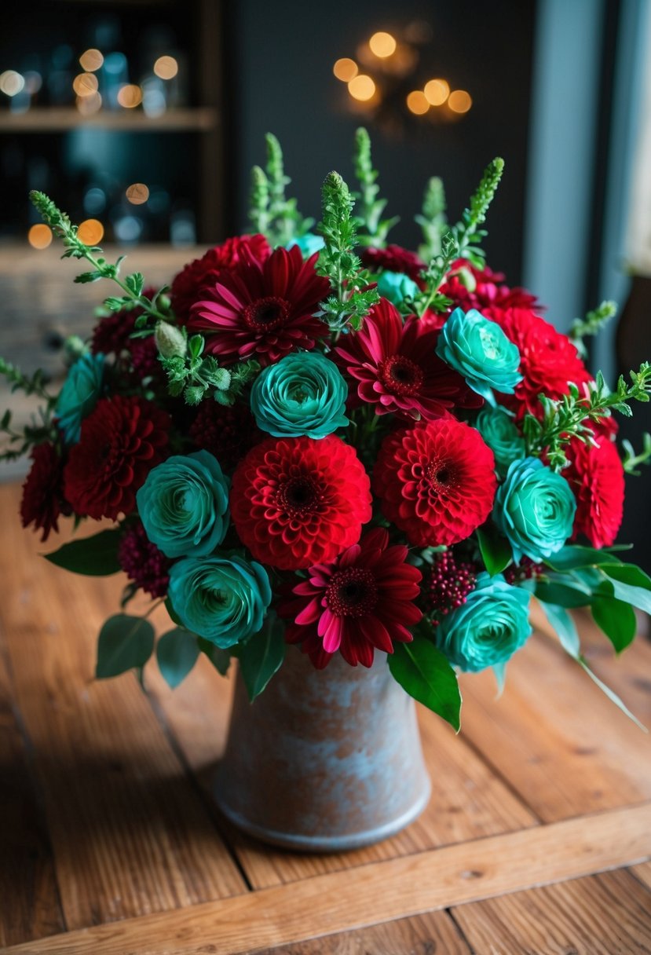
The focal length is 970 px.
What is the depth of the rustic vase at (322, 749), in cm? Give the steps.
Endpoints: (214, 787), (431, 788)
True size ~ 18.3 cm
Size in pixels = sqrt((431 - 214)**2 + (788 - 787)**2) = 217 px
Distance = focal length * true size / size in pixels = 970 * 18.3 / 217 = 81.8 cm
